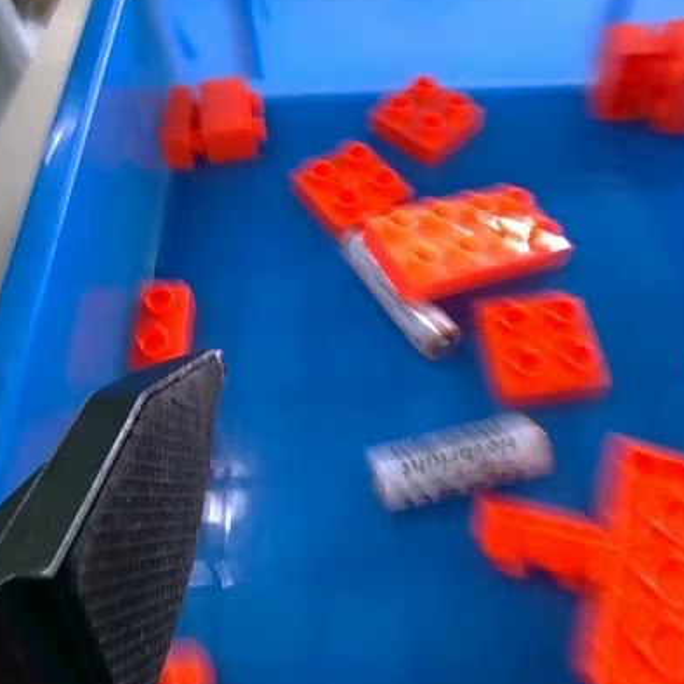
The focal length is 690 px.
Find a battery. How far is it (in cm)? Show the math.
Pixel: (499, 450)
Opposite edges: (373, 481), (547, 438)
Size in the image = sqrt((547 - 373)^2 + (481 - 438)^2) = 179 px
Physical size ≈ 4.9 cm
Depth = focal length * physical size / size in the image = 690 * 4.9 / 179 = 18.9 cm
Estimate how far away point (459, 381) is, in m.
0.209
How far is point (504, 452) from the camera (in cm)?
18.3
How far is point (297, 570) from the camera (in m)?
0.178
